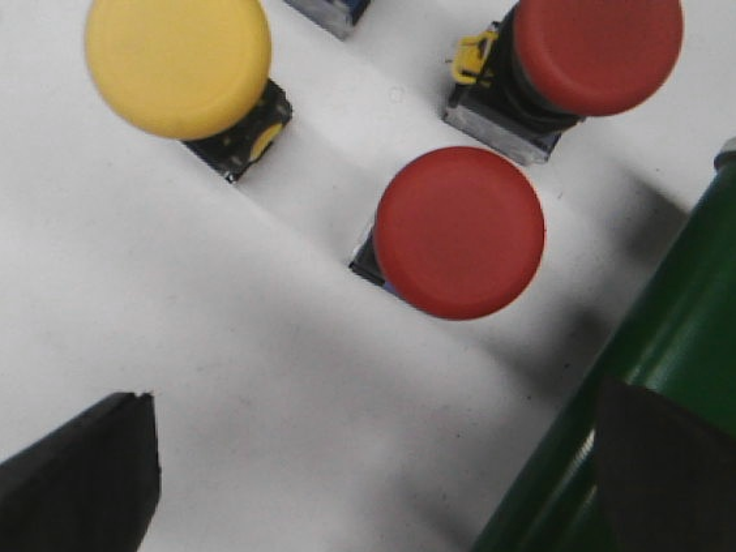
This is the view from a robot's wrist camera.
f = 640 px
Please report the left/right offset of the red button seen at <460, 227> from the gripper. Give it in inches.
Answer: 0.8 in right, approximately.
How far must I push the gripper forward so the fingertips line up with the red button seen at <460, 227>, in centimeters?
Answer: Roughly 3.8 cm.
